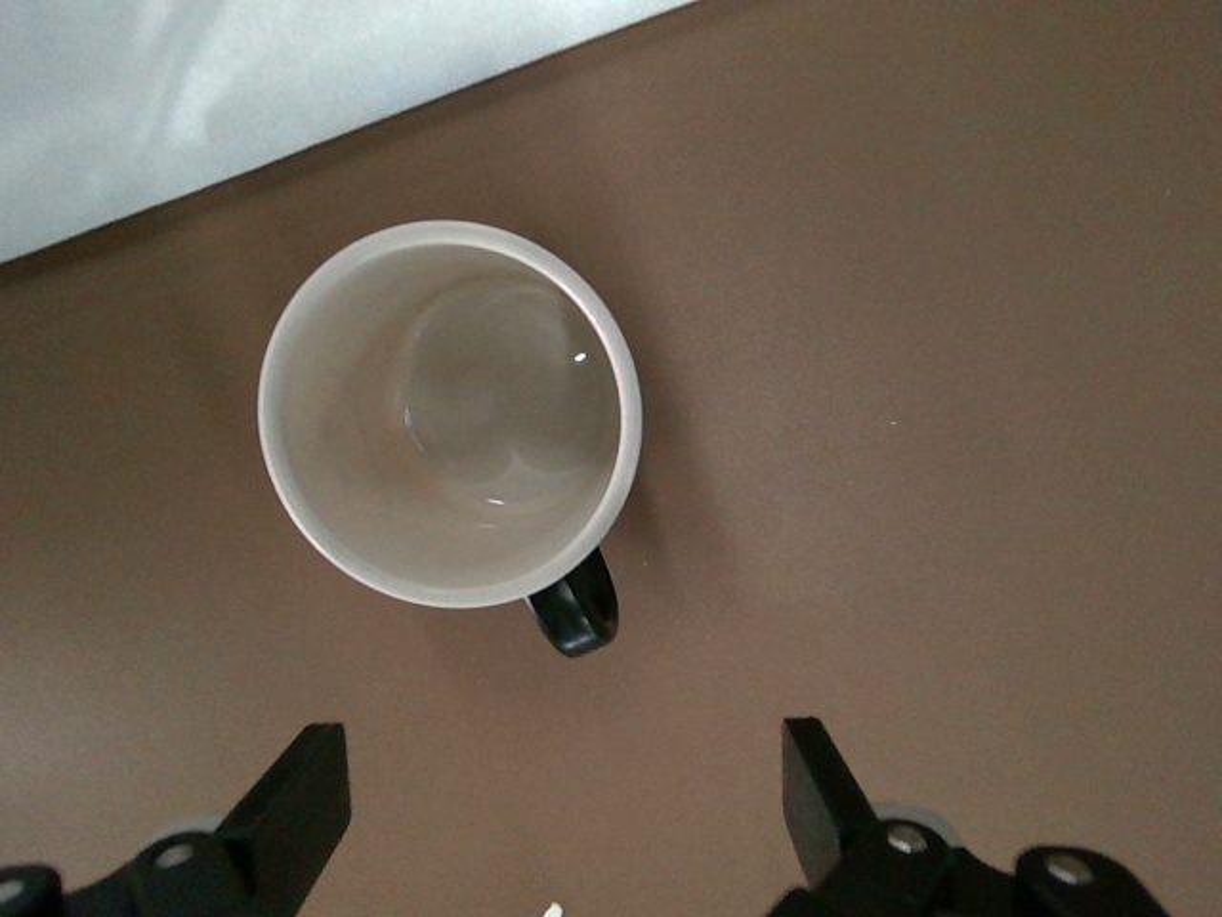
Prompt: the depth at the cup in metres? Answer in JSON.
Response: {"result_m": 0.265}

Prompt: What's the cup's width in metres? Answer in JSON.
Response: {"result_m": 0.095}

